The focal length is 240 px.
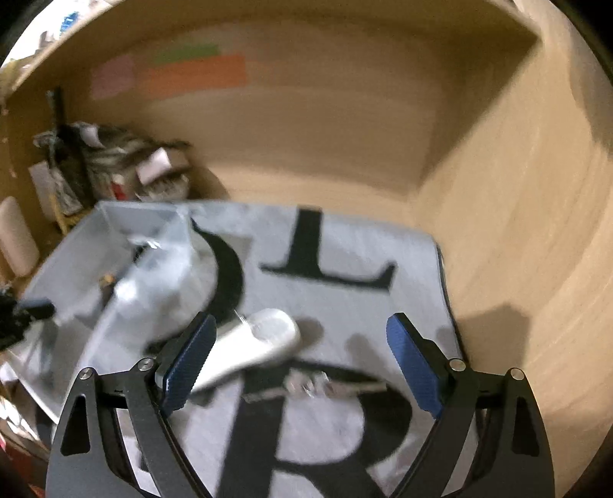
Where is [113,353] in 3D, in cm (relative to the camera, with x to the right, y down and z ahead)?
(-19.4, 10.3, 17.3)

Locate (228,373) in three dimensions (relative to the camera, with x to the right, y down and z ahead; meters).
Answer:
(-0.064, 0.106, 0.185)

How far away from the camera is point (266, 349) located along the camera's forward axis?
7.00 inches

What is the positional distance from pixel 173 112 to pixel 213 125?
8.9 centimetres

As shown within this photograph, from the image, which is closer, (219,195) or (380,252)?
(380,252)

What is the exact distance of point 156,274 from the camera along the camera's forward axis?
0.258 m

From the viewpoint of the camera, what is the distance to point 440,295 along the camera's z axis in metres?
0.260

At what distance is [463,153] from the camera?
23.5 centimetres

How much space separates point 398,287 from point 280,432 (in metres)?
0.211

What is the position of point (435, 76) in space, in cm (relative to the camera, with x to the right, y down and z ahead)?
(21.3, -28.1, 24.7)

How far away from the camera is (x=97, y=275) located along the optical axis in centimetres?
24.1

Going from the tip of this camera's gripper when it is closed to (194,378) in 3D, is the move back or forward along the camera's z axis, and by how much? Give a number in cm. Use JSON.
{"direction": "back", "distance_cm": 5.0}

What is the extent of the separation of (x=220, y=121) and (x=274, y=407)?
0.412 m

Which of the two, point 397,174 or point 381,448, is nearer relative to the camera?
point 381,448

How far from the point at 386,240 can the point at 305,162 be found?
0.189 meters

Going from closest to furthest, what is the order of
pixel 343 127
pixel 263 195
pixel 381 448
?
1. pixel 381 448
2. pixel 343 127
3. pixel 263 195

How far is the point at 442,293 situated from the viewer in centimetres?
26.3

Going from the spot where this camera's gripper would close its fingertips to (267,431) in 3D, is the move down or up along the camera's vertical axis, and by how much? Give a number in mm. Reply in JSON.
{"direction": "down", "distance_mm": 105}

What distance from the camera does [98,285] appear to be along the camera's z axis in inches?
9.02

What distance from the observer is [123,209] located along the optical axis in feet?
0.805

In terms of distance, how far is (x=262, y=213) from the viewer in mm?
369

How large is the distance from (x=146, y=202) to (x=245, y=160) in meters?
0.188

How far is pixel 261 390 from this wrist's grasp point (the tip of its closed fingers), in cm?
9.9

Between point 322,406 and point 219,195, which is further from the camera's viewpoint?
point 219,195

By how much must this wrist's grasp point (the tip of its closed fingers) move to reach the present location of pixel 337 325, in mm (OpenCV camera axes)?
(37, 36, 104)

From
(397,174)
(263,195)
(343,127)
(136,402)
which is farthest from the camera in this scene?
(263,195)

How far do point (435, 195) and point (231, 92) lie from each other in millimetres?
365
